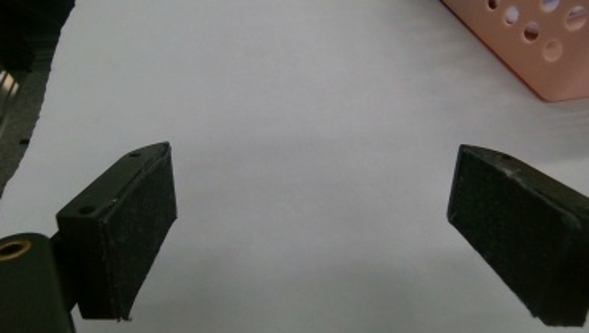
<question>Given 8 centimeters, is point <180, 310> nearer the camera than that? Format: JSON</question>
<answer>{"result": false}</answer>
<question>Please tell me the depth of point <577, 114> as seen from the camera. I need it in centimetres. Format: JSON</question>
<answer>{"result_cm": 18.2}</answer>
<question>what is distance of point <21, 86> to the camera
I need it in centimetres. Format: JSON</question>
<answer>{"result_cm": 121.3}</answer>
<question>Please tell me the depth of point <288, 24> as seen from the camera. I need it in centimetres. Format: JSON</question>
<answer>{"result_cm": 22.2}</answer>
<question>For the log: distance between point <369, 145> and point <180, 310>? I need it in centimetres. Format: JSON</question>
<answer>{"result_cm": 10.7}</answer>
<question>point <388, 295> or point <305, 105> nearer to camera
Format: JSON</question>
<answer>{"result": "point <388, 295>"}</answer>
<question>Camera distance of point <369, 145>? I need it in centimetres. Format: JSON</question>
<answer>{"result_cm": 16.6}</answer>
